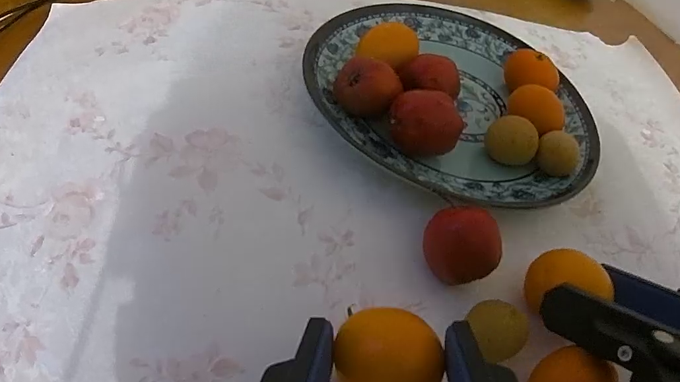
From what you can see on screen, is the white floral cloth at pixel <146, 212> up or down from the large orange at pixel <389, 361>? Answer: up
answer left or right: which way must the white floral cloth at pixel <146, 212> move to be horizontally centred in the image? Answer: right
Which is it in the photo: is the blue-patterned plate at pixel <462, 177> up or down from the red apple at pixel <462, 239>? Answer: up
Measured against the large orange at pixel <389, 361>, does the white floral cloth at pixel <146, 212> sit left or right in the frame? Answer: left
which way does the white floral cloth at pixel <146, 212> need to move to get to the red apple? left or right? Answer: right
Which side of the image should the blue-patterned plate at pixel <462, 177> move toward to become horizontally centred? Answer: left
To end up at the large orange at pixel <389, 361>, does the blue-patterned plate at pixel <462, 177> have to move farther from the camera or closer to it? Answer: closer
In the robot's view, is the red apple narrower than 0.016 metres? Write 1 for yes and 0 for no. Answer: 0
